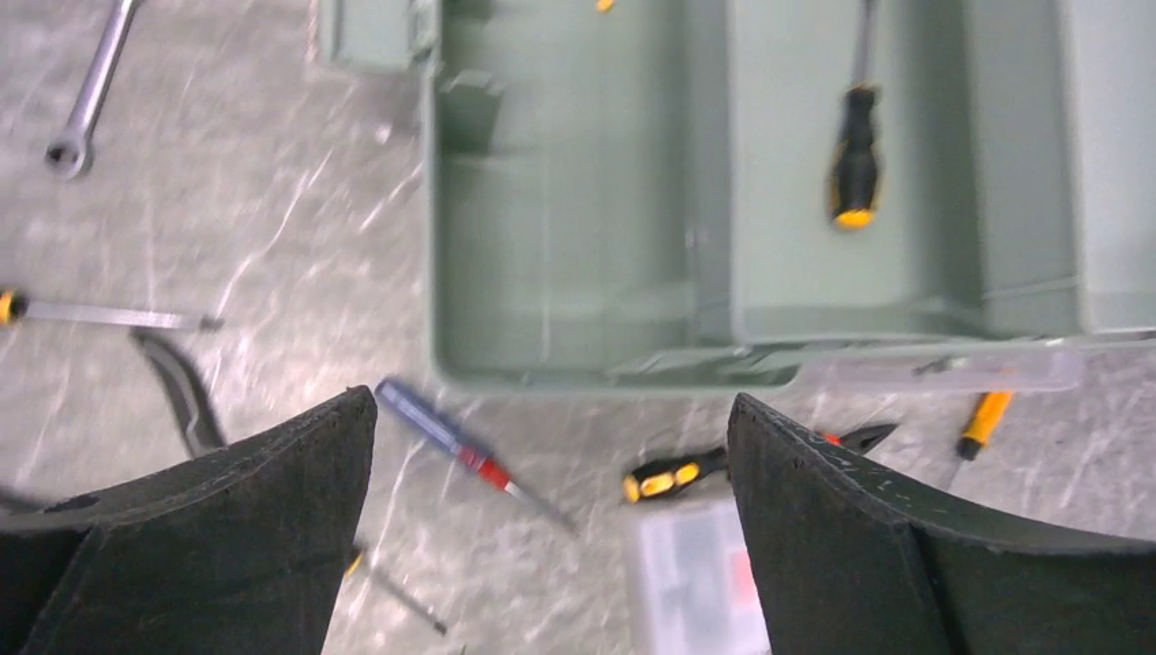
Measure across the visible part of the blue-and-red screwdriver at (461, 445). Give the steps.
Real span ~ 16.7 cm
Opposite edges: (379, 383), (576, 532)
Span in pixels = sqrt((576 - 379)**2 + (532 - 383)**2) = 247 px
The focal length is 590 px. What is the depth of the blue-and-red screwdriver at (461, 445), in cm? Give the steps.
Depth = focal length * real span / span in pixels = 590 * 16.7 / 247 = 39.9 cm
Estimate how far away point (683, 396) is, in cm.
43.8
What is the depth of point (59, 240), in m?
0.34
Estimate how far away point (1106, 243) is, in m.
0.30
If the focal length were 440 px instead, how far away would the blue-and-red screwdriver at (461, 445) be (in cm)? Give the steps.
Depth = focal length * real span / span in pixels = 440 * 16.7 / 247 = 29.7 cm
